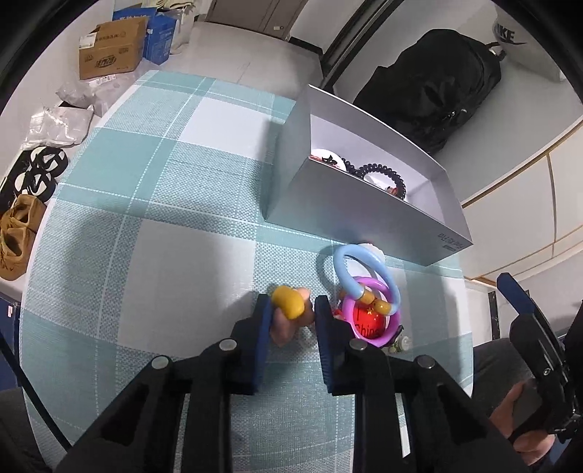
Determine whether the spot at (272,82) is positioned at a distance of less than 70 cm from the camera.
No

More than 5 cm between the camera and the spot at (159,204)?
Yes

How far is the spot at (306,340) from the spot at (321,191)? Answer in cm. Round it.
9 cm

